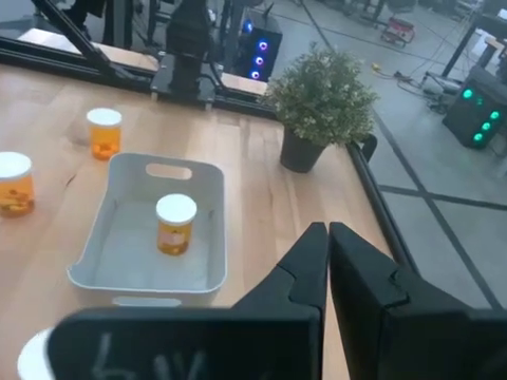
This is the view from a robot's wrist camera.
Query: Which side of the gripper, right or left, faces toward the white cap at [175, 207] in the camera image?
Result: left
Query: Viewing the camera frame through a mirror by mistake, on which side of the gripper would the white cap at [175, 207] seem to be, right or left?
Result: right
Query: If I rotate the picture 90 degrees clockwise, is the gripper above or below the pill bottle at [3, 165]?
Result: below
